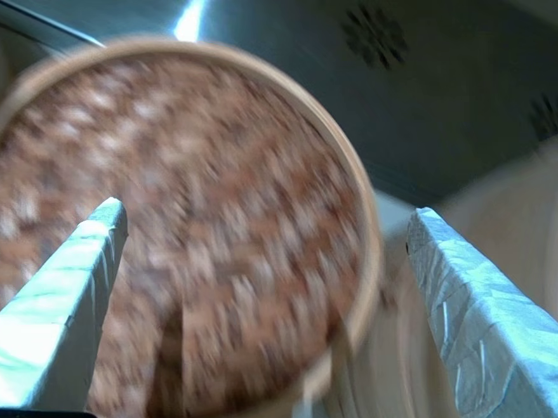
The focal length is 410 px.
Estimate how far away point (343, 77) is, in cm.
44.3
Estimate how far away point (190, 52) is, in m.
0.29
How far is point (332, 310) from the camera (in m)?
0.27
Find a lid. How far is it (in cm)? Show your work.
Location: (183, 229)
Edge pixels: (33, 99), (305, 369)
Size in the image = √((305 - 33)² + (369 - 99)²) = 383 px
Actual size ≈ 23.6 cm
Distance from the camera = focal length × actual size / size in the image = 410 × 23.6 / 383 = 25.3 cm
